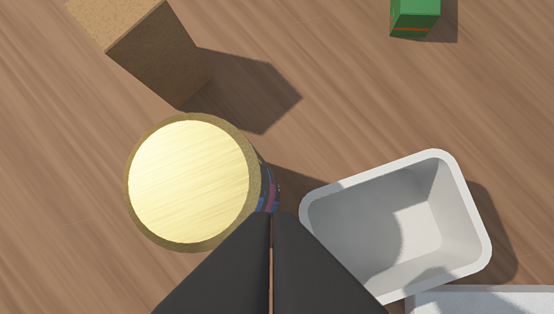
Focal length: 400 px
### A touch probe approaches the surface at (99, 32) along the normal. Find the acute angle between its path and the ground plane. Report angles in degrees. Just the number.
90

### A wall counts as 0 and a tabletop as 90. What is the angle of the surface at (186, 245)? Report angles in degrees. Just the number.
47

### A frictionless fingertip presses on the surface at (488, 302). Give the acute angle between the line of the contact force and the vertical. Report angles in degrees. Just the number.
0

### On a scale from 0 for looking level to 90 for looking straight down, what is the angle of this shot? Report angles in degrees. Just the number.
82

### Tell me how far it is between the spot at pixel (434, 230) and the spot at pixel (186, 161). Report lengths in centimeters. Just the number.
18.6

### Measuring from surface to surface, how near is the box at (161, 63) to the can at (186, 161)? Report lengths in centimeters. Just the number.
5.1

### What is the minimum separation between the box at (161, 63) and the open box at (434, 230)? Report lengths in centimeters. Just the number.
10.9

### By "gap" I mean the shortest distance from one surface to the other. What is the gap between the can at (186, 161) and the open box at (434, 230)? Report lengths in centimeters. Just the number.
1.4

